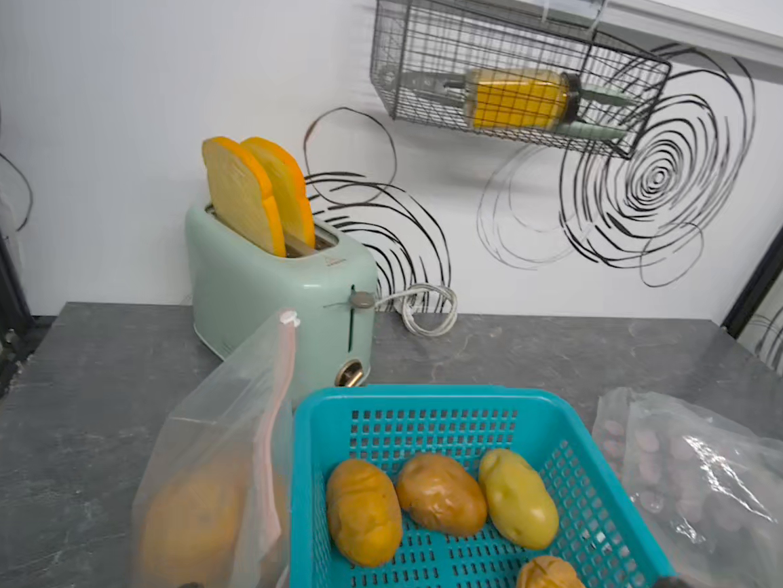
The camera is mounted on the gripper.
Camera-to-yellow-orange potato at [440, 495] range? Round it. around 40 centimeters
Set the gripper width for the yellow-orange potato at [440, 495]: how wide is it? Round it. around 6 centimeters
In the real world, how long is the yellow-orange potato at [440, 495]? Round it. around 8 centimeters
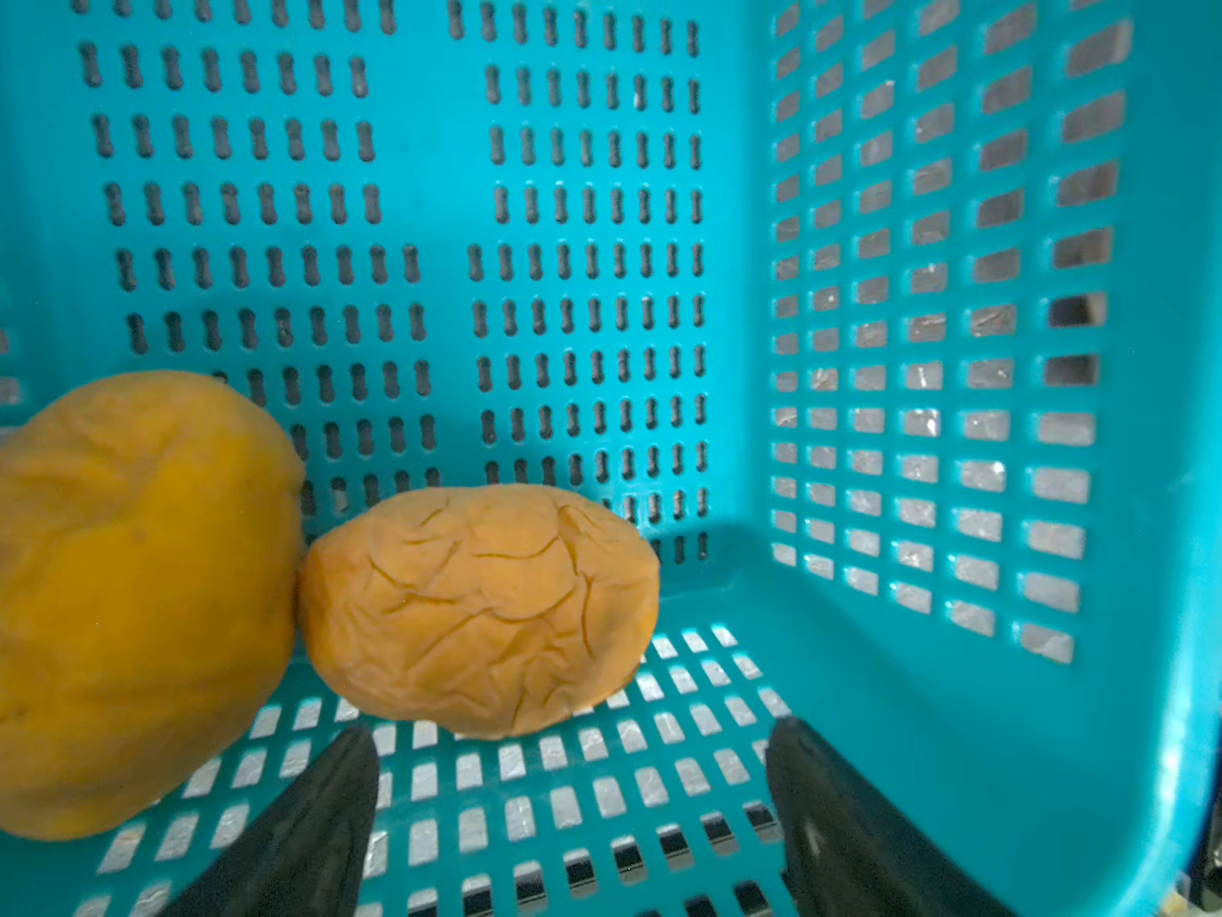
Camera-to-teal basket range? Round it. around 14 centimeters
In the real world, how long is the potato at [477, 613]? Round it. around 8 centimeters
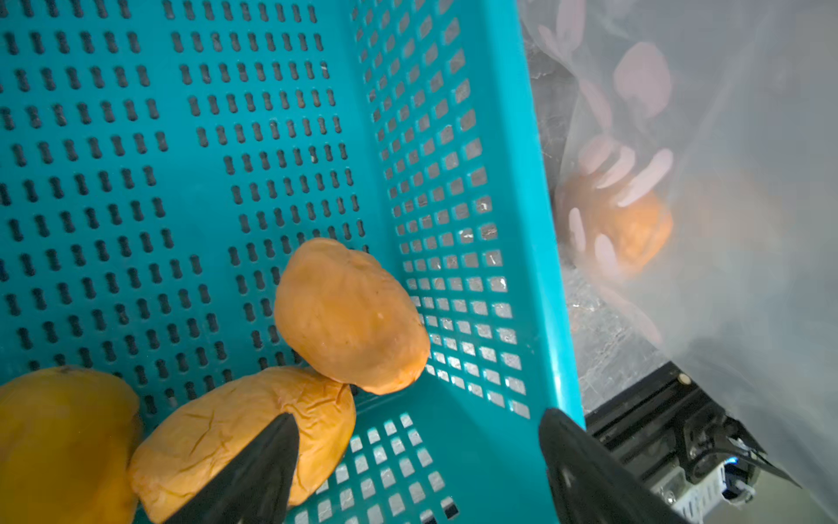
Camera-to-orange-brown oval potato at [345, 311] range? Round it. around 13 centimeters
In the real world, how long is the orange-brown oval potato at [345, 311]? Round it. around 8 centimeters
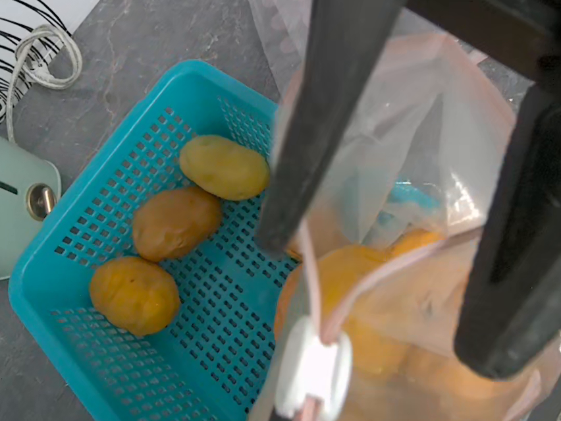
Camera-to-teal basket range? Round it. around 39 centimeters
